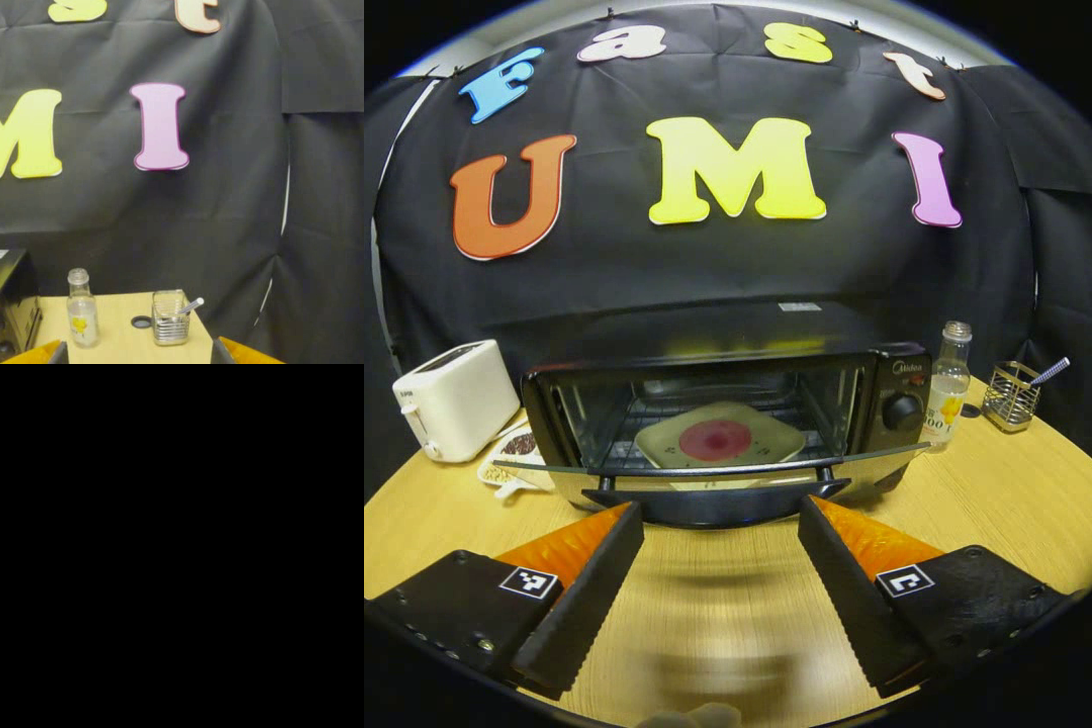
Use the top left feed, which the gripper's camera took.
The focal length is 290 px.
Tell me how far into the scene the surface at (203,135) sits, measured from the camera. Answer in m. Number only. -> 0.882
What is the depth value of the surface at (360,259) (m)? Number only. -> 0.632
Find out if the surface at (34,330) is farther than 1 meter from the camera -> no
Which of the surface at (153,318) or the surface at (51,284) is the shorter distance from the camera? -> surface at (153,318)
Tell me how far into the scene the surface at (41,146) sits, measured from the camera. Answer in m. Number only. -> 0.749
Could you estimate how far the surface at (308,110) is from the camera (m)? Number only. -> 0.847
